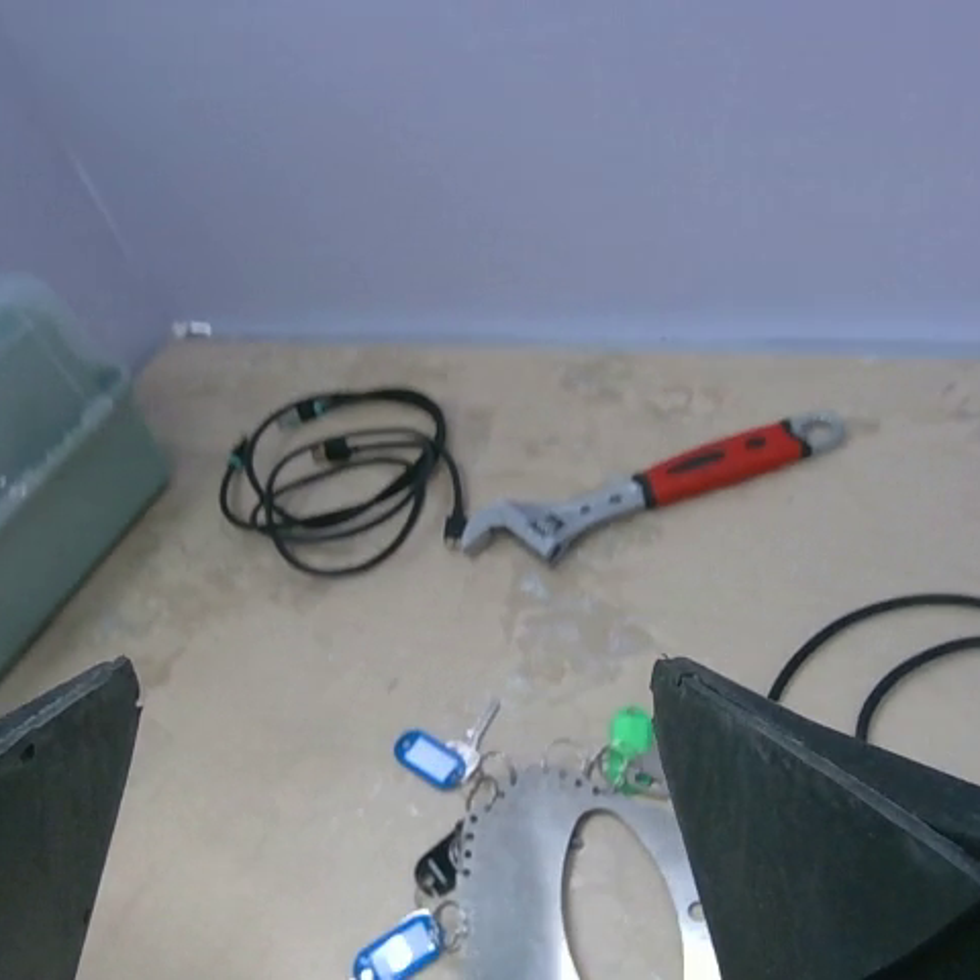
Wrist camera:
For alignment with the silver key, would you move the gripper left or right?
Right.

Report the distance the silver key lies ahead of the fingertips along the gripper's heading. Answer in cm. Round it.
16 centimetres.

